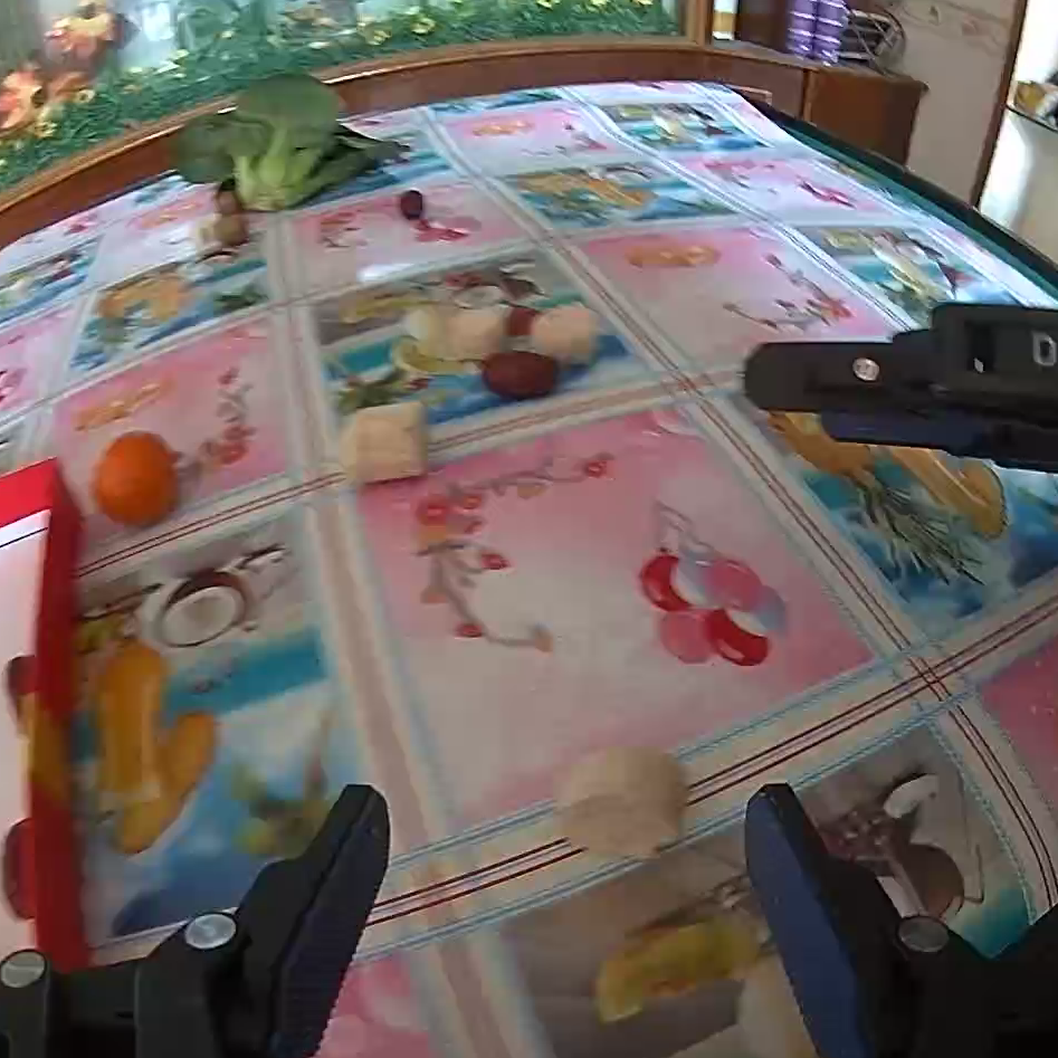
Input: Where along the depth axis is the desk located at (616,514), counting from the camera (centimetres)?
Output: ~21.6 centimetres
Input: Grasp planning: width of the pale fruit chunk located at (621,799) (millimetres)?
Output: ~32 millimetres
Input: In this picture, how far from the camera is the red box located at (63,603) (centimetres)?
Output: ~18.4 centimetres
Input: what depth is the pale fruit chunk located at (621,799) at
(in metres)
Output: ~0.157 metres
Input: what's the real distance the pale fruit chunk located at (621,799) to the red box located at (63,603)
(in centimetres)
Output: ~18.7 centimetres
